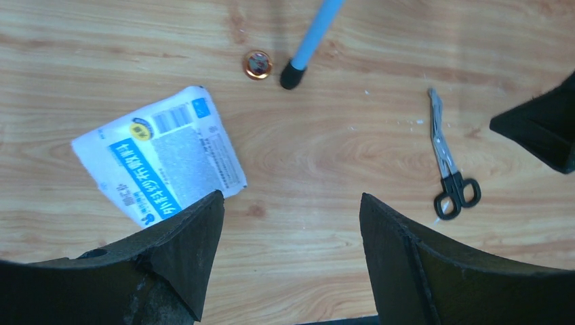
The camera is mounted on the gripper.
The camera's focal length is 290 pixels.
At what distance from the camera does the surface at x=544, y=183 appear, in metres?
0.368 metres

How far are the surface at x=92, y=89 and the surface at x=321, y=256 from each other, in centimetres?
25.3 centimetres

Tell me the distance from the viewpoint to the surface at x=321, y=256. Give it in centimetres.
29.5 centimetres

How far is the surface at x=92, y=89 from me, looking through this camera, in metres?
0.236 metres

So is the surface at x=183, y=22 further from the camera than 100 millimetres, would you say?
yep

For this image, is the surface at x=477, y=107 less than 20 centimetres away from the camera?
nope

